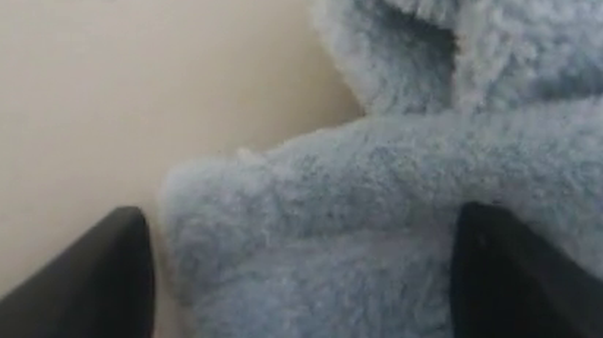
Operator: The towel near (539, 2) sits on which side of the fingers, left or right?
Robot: Right
